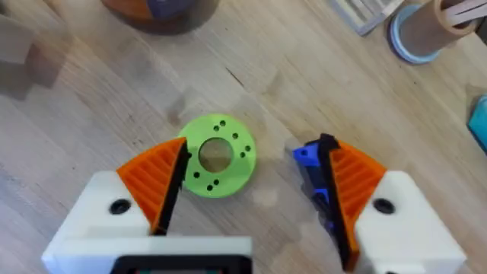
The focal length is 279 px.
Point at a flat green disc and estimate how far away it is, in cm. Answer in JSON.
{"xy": [217, 155], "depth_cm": 30.5}
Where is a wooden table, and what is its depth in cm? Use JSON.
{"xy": [77, 99], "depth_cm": 28.5}
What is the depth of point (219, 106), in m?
0.316
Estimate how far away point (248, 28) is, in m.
0.333
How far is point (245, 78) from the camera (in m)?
0.326
